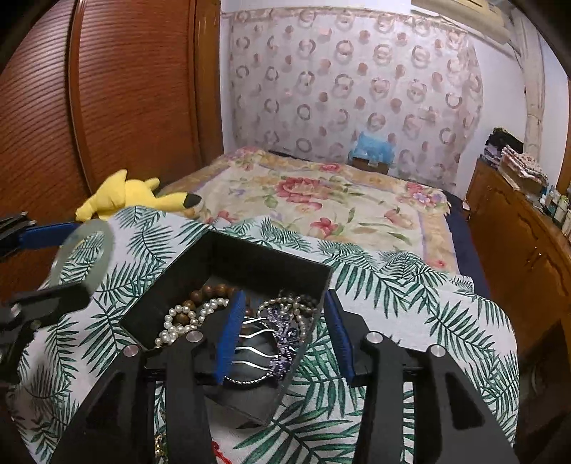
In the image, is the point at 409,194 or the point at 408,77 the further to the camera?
the point at 408,77

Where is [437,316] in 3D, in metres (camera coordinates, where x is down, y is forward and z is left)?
(0.083, 0.188, -0.168)

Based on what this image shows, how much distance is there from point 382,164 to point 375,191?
0.742m

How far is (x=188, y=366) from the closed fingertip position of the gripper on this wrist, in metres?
0.077

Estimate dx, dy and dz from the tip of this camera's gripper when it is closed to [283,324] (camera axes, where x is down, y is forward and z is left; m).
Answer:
(0.036, 0.052, 0.002)

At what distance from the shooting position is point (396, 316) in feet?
0.641

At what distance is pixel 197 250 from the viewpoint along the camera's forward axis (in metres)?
0.198

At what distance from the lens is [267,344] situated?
0.577ft

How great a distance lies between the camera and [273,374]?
0.149 m

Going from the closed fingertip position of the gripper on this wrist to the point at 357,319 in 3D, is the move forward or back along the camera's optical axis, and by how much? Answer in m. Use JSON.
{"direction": "back", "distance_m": 0.038}

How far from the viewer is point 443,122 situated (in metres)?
1.237

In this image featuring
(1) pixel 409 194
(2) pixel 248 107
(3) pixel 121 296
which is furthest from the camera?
(2) pixel 248 107

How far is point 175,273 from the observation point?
178mm

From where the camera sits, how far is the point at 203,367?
2.51 inches

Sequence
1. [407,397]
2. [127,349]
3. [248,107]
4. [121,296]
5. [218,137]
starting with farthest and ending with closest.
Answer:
[218,137], [248,107], [121,296], [407,397], [127,349]

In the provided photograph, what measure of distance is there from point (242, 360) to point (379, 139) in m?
1.936

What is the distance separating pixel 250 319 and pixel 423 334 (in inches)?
6.82

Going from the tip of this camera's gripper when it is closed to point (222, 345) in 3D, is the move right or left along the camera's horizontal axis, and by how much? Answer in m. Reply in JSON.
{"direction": "left", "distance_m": 0.025}

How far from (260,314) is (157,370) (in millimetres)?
141

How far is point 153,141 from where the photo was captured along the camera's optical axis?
874mm

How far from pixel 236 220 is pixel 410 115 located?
164.5 cm

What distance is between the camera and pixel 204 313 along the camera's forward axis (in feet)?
0.620

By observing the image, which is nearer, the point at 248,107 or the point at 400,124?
the point at 400,124

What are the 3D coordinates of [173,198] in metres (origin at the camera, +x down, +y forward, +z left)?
(-0.141, 0.662, 0.370)

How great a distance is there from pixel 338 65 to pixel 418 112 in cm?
76.6

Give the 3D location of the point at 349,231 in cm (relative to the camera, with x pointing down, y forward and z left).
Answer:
(-3.6, 77.6, -23.5)
